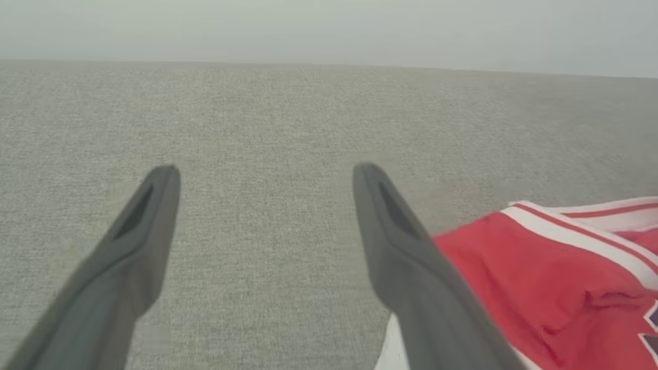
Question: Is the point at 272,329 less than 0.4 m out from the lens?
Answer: yes

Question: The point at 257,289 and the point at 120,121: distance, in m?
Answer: 0.19 m

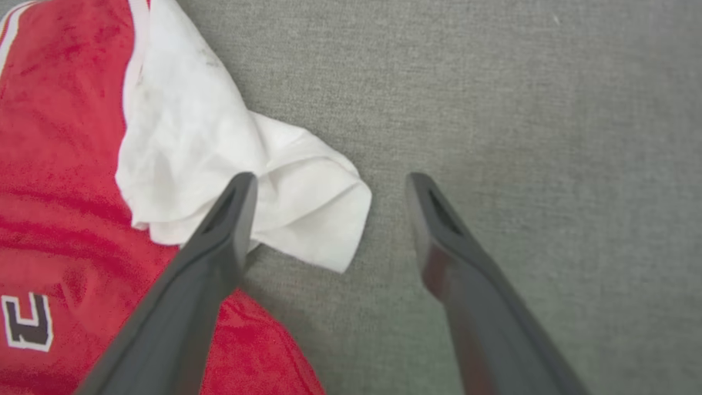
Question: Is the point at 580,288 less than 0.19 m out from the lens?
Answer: yes

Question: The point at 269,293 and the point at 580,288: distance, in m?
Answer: 0.11 m

